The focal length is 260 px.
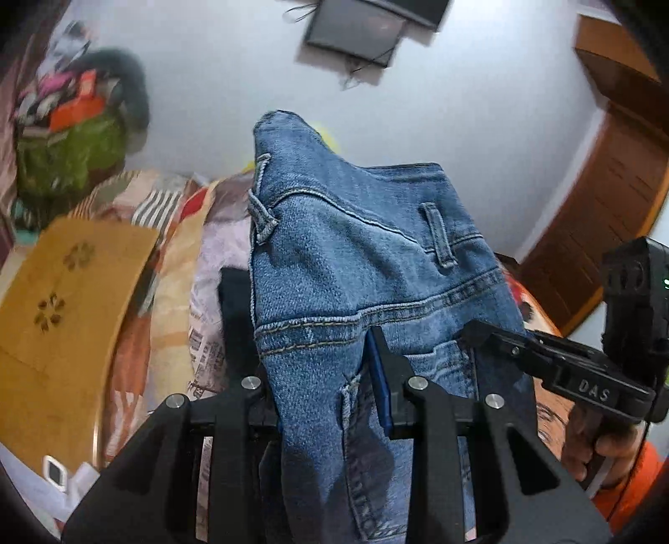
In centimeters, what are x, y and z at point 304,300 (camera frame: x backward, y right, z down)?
(-9.0, -1.1, 1.1)

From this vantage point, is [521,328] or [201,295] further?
[201,295]

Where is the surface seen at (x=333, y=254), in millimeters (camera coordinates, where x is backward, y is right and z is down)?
(-103, -1, -6)

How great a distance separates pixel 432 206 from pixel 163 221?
1.813 ft

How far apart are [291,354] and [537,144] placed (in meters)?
2.110

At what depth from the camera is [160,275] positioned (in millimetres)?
356

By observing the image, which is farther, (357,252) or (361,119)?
(361,119)

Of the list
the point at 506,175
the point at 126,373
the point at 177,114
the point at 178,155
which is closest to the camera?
the point at 126,373

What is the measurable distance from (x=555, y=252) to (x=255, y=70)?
246.3 cm

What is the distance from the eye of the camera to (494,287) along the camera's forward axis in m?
0.132

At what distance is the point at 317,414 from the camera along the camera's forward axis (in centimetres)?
7.8

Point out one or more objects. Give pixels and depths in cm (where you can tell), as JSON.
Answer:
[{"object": "jeans", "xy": [356, 268], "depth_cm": 11.0}, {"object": "wooden door", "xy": [602, 234]}]

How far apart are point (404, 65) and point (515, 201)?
4.431 feet

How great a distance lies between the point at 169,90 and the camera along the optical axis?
0.806m

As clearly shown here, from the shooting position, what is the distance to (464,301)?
0.136 m

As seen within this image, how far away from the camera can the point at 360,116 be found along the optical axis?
1.116 meters

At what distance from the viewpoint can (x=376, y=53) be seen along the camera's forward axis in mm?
828

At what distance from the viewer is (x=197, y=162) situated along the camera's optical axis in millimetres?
1116
